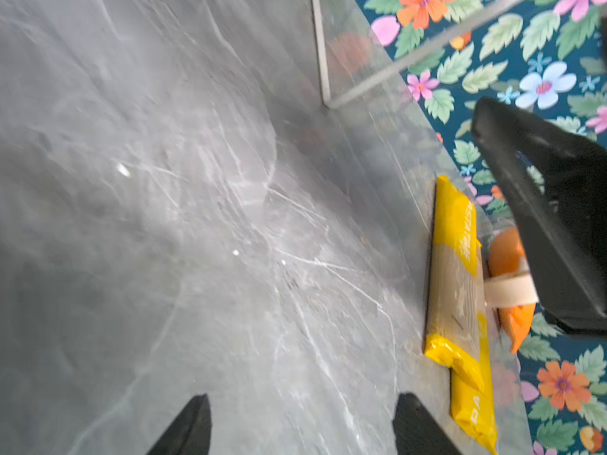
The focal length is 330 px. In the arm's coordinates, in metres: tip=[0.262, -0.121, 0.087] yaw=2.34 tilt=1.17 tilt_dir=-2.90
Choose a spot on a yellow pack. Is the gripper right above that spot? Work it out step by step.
Yellow pack: at (457, 295)
Where the gripper would land: (156, 412)
Offset right in the picture ~ 0.341 m
Offset up in the picture ~ 0.107 m
Picture right, in the arm's axes = (cos(yaw), sin(yaw)) = (cos(2.34), sin(2.34)) = (-0.696, 0.718)
Picture up, in the arm's axes = (-sin(yaw), cos(yaw)) = (-0.718, -0.696)
Move = offset right * picture right + offset up * picture up = 0.341 * (-0.696, 0.718) + 0.107 * (-0.718, -0.696) = (-0.314, 0.170) m
Target = tip + move = (0.262, -0.121) + (-0.314, 0.170) = (-0.052, 0.049) m
Distance to move = sqrt((-0.314)**2 + 0.170**2) = 0.357 m
Lined up (within 0.02 m)? 0.357 >= 0.02, so no
